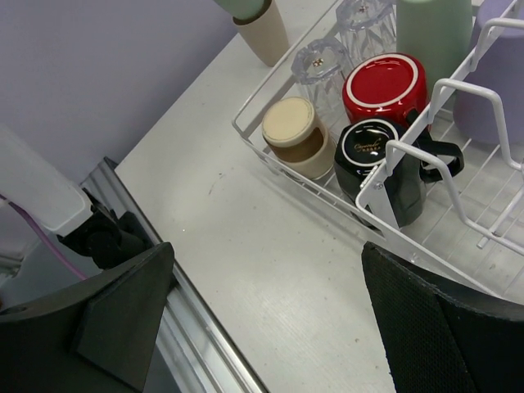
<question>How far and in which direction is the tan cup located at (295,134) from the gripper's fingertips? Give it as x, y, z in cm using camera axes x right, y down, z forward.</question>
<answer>3.0, -8.9, 19.3</answer>
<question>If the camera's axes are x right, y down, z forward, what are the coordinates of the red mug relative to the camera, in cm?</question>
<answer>11.7, -11.4, 31.6</answer>
